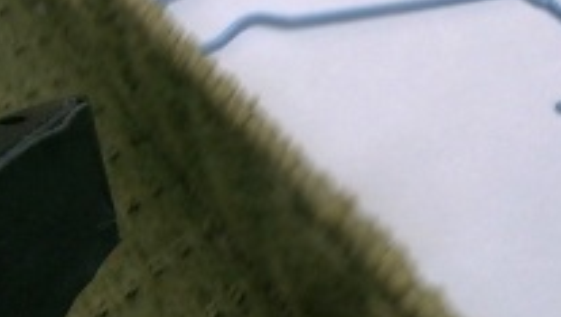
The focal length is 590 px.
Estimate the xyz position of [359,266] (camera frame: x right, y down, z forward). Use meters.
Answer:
(0.013, 0.017, 0.092)

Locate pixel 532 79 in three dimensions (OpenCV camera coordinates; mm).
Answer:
(121, -38, 268)

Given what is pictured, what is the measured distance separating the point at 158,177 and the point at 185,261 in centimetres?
3.8

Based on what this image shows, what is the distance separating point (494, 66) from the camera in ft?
0.895

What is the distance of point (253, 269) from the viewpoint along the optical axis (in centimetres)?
21.2

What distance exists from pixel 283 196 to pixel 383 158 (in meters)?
0.142

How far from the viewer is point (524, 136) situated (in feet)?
0.822

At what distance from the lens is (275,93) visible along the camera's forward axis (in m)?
0.262

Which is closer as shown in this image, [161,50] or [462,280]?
[161,50]

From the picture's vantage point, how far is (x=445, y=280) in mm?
214

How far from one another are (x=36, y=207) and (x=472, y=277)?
6.90 inches

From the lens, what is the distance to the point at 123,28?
0.144 metres

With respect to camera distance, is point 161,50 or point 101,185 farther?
point 161,50

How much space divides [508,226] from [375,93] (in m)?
0.083

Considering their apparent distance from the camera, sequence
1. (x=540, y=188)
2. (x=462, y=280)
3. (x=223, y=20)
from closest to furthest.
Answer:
(x=462, y=280) → (x=540, y=188) → (x=223, y=20)

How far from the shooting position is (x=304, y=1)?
294 millimetres

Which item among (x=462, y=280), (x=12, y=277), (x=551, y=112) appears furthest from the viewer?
(x=551, y=112)

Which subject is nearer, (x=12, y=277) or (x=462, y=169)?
(x=12, y=277)

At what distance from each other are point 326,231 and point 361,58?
189mm

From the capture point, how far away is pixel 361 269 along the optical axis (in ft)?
0.302

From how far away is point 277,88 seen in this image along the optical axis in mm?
264

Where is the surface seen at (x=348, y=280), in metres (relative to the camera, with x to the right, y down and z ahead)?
(0.012, 0.022, 0.104)
